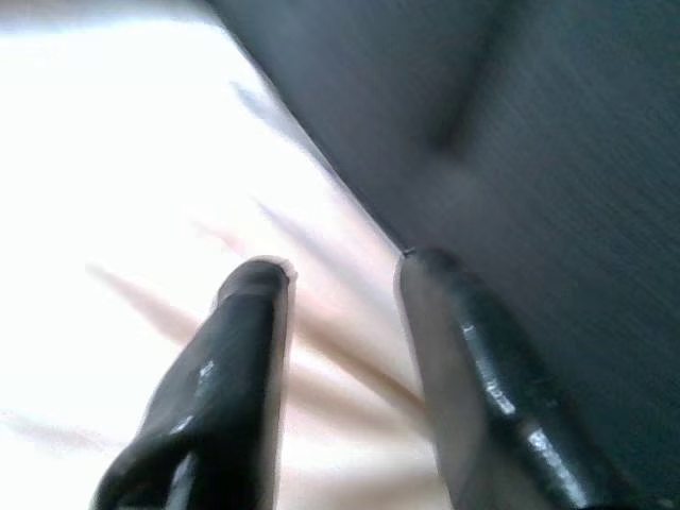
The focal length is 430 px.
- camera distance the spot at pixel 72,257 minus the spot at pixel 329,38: -3 inches
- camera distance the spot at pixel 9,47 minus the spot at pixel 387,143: 2 inches
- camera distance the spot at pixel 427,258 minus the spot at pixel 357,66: -6 inches
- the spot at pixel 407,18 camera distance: 8 inches
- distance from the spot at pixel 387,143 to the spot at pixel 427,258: 6 inches
